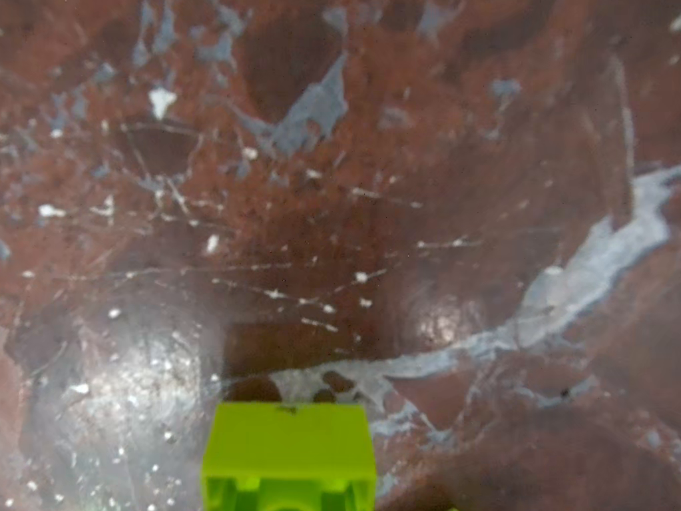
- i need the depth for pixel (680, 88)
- around 0.084 m
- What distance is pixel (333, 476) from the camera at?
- around 0.078 m
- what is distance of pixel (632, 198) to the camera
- around 0.090 m
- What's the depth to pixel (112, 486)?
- around 0.103 m
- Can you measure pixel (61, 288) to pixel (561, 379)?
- around 0.108 m
